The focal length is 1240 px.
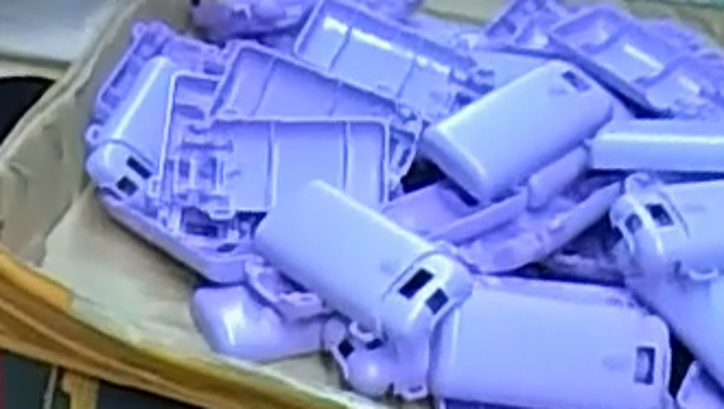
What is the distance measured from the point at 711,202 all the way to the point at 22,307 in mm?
276

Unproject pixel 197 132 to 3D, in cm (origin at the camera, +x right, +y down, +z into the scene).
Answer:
(-7.6, -3.4, 57.0)

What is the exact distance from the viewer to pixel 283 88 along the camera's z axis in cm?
57.5

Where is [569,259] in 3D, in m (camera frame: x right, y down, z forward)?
(0.091, 0.024, 0.545)

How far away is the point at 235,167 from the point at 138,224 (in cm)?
5.1

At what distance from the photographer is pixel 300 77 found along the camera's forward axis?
58.1 centimetres

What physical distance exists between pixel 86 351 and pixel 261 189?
117 millimetres

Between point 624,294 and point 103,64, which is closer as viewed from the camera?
point 624,294

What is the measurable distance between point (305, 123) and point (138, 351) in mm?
152

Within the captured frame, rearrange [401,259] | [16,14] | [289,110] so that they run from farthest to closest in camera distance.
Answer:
[16,14] > [289,110] > [401,259]

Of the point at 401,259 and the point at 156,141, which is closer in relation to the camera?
the point at 401,259

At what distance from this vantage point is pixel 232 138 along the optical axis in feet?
1.86

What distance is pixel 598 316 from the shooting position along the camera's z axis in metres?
0.50

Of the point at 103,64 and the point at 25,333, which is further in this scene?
the point at 103,64

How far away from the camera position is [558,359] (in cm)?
49.0

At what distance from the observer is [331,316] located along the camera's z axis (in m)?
0.50

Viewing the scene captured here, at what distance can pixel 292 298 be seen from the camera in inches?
19.81

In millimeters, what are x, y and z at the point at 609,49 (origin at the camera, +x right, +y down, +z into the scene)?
(126, -79, 639)

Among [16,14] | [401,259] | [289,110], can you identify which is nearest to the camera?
[401,259]

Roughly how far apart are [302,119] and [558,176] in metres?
0.12

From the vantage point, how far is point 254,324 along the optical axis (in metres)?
0.52

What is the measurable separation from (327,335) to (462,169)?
117 mm

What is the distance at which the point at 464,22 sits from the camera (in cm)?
76.8
